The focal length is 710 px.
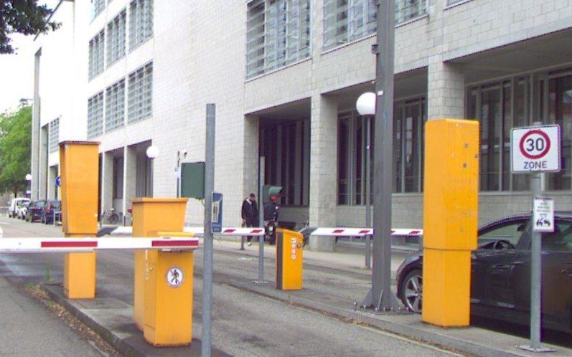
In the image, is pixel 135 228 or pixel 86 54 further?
pixel 86 54

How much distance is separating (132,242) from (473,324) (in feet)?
16.3

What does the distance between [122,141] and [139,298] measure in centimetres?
3649

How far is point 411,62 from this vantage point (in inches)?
754

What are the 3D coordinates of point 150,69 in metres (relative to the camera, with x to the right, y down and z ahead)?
(-7.53, -5.85, 39.20)

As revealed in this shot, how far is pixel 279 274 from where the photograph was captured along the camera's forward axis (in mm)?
11448

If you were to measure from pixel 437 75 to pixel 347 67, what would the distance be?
153 inches

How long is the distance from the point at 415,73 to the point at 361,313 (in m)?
12.0

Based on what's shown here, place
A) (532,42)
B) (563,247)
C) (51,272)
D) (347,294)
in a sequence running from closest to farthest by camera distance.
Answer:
(563,247) < (51,272) < (347,294) < (532,42)

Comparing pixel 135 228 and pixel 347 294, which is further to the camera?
pixel 347 294

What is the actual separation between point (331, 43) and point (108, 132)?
85.2 feet

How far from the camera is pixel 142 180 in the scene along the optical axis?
47581mm

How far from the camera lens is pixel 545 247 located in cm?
848

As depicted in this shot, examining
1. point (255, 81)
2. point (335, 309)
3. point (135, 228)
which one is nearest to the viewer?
point (135, 228)

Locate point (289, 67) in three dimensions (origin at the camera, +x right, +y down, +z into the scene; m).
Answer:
(0.03, -3.59, 24.58)

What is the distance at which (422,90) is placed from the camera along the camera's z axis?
2288cm

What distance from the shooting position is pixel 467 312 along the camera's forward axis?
27.9 feet

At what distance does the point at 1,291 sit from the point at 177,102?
2430 cm

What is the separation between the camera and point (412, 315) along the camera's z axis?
8.97m

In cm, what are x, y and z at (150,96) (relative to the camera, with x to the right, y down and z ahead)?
(-751, -440, 3899)

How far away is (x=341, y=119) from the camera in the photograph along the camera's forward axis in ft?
90.4

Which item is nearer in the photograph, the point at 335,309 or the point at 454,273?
the point at 454,273

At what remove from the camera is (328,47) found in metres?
22.6
